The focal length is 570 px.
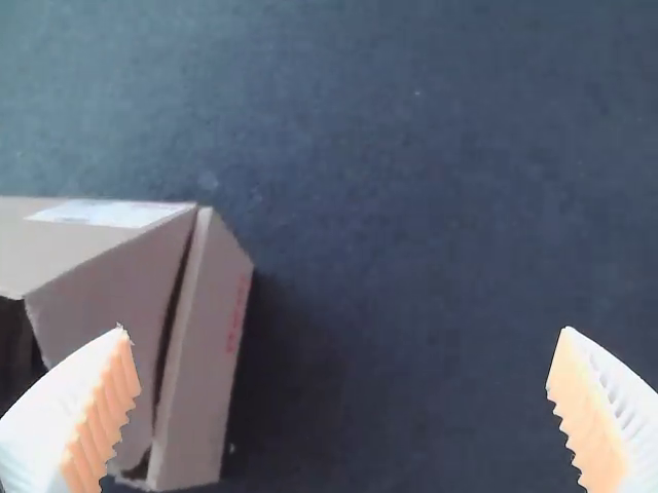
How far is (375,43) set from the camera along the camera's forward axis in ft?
1.23

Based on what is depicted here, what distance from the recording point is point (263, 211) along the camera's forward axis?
346mm

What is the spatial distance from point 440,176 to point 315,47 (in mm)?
134

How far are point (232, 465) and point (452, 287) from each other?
0.16 meters

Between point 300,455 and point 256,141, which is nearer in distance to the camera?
point 300,455

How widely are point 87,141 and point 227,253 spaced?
0.616 feet

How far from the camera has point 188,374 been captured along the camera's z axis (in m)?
0.25

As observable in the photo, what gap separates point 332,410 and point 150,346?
0.389ft

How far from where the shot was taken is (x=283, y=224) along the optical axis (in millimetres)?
341

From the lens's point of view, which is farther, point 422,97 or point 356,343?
point 422,97

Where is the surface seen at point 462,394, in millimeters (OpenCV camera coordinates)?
(69, 75, 300)

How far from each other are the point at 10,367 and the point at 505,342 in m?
0.33

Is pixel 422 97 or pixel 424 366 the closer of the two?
pixel 424 366

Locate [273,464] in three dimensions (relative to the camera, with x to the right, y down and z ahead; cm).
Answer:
(-3.5, 11.5, 29.7)

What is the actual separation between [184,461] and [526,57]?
1.116 feet

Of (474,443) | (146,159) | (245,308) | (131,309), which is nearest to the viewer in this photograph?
(131,309)

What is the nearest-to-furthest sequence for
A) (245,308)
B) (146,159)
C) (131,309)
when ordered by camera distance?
(131,309)
(245,308)
(146,159)

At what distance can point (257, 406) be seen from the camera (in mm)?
309

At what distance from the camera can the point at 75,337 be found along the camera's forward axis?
0.573ft

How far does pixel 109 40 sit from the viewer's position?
16.22 inches

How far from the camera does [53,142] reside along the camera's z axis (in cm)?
38.6

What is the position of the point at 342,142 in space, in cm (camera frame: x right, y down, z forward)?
(0.4, -7.4, 35.4)

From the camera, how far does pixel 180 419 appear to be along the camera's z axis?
0.800 ft
